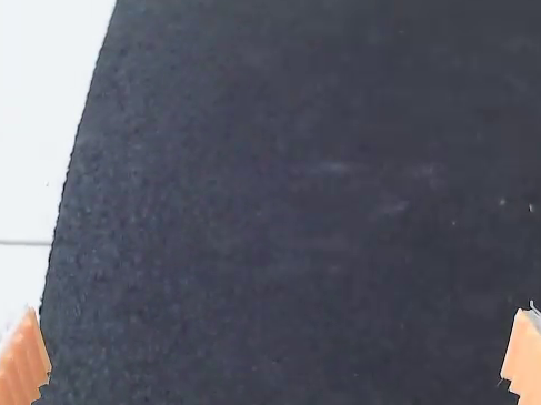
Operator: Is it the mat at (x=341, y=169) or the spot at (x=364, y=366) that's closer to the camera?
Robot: The spot at (x=364, y=366).
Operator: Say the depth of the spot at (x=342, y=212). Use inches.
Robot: 14.5 inches.
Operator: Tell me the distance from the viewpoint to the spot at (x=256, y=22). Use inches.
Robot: 17.4 inches.
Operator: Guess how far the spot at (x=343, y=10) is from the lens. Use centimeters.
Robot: 43.8 centimeters.
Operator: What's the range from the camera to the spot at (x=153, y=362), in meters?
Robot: 0.341 meters.
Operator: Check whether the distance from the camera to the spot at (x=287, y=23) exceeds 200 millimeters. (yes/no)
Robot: Yes.
